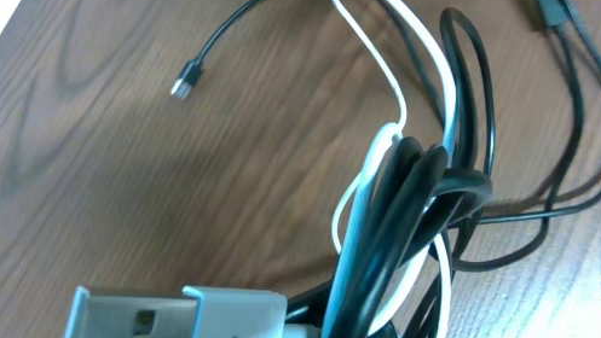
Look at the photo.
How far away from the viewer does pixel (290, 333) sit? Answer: about 7.4 centimetres
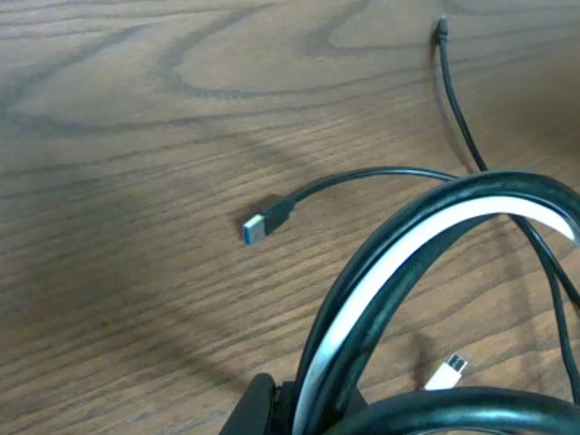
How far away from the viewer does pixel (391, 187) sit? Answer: about 28.9 centimetres
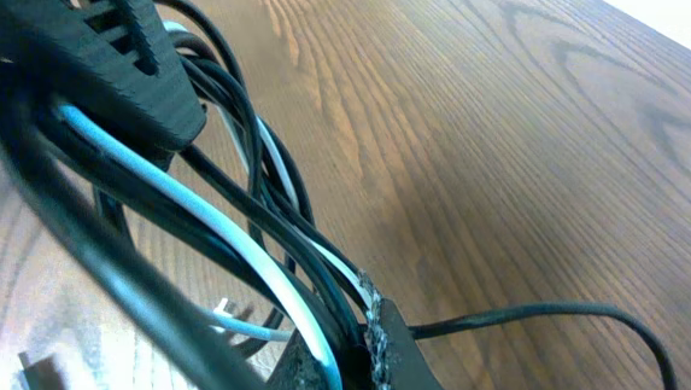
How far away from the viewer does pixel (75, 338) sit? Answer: about 23.8 centimetres
